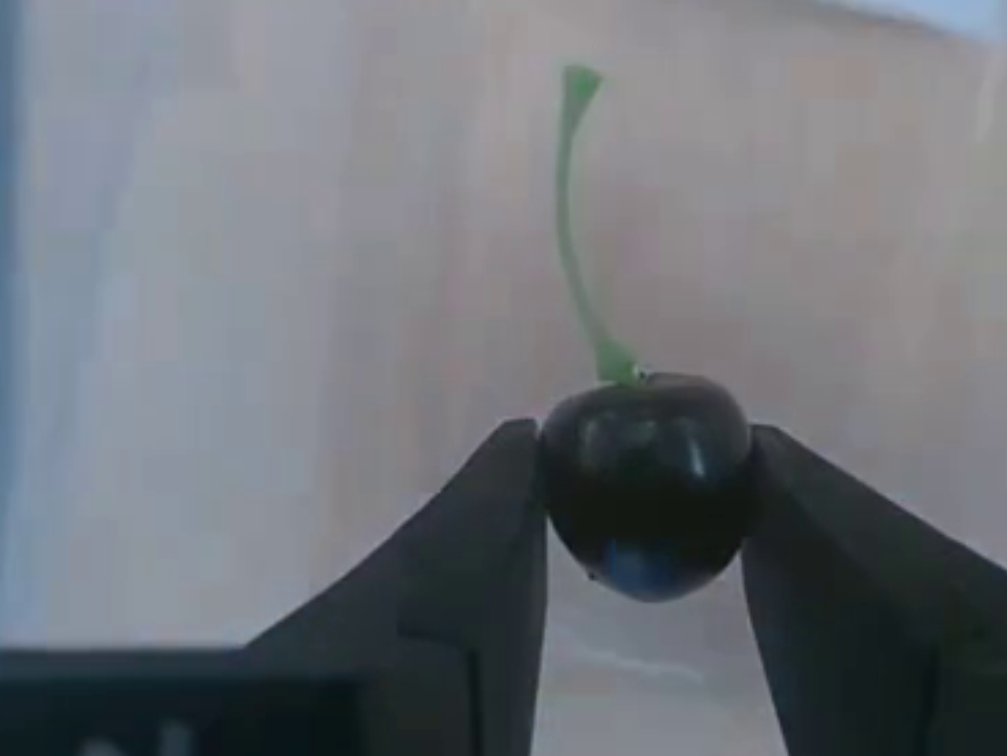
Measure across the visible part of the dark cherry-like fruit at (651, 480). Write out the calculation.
Actual size ~ 2.4 cm
Opposite edges: (627, 383), (680, 596)
Size in pixels = sqrt((680 - 627)**2 + (596 - 383)**2) = 219 px
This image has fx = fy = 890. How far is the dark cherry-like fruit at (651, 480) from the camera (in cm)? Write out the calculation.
Distance from the camera = focal length * actual size / size in pixels = 890 * 2.4 / 219 = 9.8 cm
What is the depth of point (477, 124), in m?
0.148
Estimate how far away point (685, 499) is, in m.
0.091
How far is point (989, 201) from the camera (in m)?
0.130
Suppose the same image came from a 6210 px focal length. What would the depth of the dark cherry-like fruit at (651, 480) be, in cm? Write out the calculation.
Distance from the camera = focal length * actual size / size in pixels = 6210 * 2.4 / 219 = 68.1 cm
